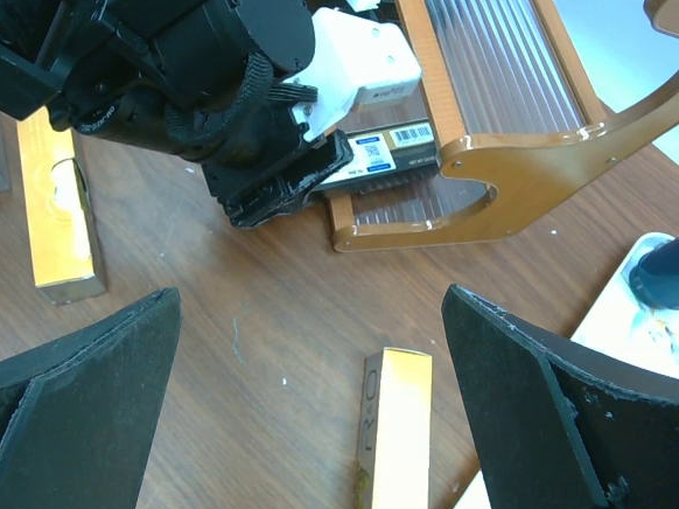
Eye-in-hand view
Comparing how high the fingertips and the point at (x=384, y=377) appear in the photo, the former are higher.
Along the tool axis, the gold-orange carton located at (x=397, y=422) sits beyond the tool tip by 32 millimeters.
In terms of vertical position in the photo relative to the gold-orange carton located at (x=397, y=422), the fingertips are further up.
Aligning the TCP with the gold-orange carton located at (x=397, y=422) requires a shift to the right.
